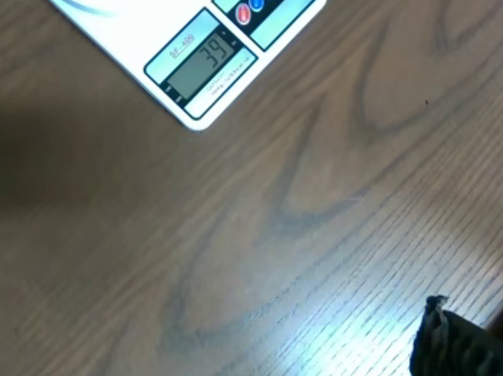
The gripper's remaining advance to be level with the white scale @ <196, 10> is 29.0 cm.
To face the white scale @ <196, 10> head-on, the hand should translate 0.5 cm to the left and 2.7 cm up.
